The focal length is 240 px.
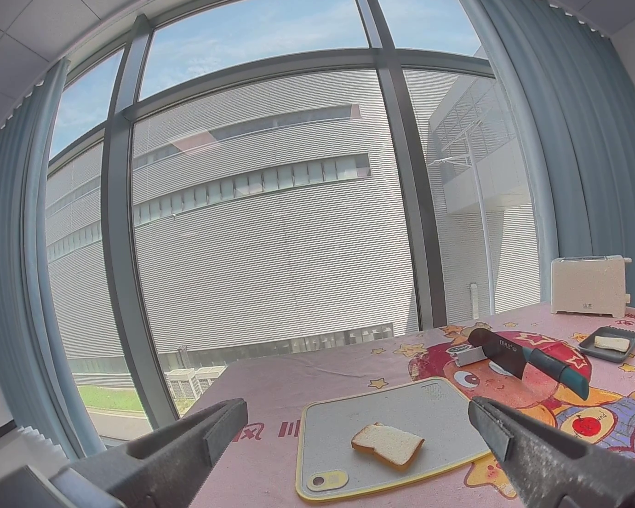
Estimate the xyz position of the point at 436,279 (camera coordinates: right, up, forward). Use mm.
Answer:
(491, -100, 918)

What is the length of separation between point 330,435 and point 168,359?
1.202m

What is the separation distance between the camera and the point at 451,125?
3.263 ft

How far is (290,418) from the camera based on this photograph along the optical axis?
1.130 feet

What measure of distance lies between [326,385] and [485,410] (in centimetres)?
43.2

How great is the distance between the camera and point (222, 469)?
238 mm

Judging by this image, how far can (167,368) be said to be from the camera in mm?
1115

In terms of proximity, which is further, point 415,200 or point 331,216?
point 331,216

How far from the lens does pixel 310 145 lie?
1.064 meters

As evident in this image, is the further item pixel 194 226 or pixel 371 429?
pixel 194 226

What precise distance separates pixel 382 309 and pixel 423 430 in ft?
2.581

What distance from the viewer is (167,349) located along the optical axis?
1115 millimetres

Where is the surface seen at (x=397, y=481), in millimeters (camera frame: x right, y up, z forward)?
(78, -239, 177)

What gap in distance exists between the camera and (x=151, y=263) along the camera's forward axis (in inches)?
44.53

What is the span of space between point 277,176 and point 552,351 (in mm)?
1126

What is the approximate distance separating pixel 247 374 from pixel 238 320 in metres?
0.551

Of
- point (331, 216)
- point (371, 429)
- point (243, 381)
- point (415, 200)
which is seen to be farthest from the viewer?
point (331, 216)

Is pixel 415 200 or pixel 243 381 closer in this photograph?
pixel 243 381

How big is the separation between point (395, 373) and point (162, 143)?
1.480 m

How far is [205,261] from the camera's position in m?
1.094

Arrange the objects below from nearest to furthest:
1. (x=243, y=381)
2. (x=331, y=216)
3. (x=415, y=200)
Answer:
(x=243, y=381) < (x=415, y=200) < (x=331, y=216)

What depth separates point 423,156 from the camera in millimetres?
939

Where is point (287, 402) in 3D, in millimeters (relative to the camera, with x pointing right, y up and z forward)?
(-62, -274, 399)
